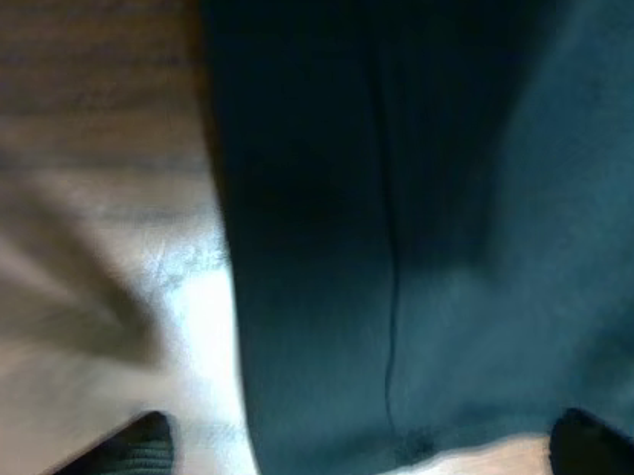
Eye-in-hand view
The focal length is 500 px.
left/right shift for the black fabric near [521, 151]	right: 3 cm
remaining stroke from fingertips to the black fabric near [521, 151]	3 cm
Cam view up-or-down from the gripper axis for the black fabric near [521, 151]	up
